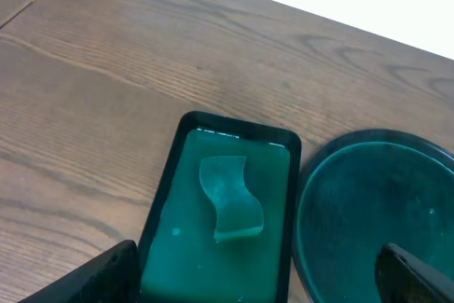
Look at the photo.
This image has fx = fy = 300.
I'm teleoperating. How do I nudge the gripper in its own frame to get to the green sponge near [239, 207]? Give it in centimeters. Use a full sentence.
The hand-frame displacement from the fingertips to the green sponge near [239, 207] is 2.6 centimeters left, 18.0 centimeters down and 26.7 centimeters forward.
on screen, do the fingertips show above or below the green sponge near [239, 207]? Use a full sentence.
In the photo, the fingertips are below the green sponge near [239, 207].
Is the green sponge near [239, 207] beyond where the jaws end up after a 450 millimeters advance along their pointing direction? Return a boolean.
false
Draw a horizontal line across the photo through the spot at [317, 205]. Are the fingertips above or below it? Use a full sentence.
In the photo, the fingertips are below the spot at [317, 205].
